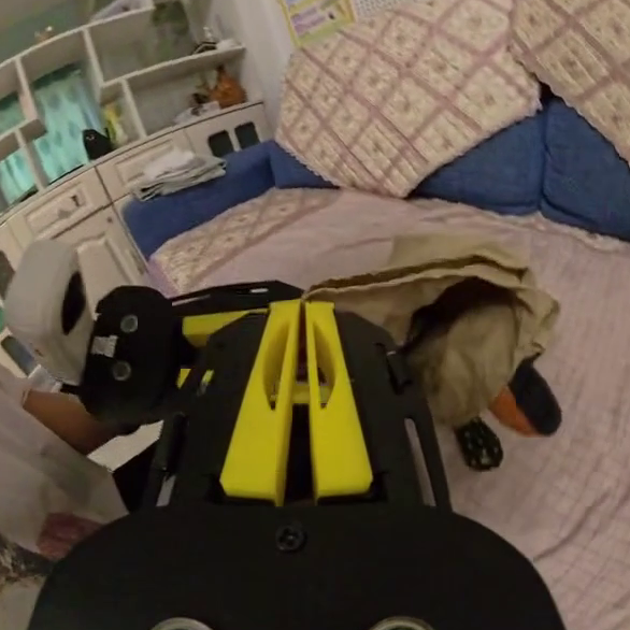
What's the distance between pixel (x=98, y=246) and pixel (x=311, y=539)? Measure in feet.

5.6

Pixel (x=119, y=185) or pixel (x=311, y=539), which one's closer?

pixel (x=311, y=539)

What's the z-distance of pixel (x=523, y=441) from the camera? Measure in feet.

0.9

How far is pixel (x=95, y=217) from pixel (x=371, y=155)? Measure in feet.

4.4

depth from camera for pixel (x=182, y=81)
Measure in feet.

5.0

distance camera pixel (x=95, y=217)
Measure in feet.

4.0

Depth estimate for pixel (x=371, y=155), please. Measure in feet.

2.7

From this vantage point, how far off is pixel (x=98, y=246)? Measure in feet.

4.2

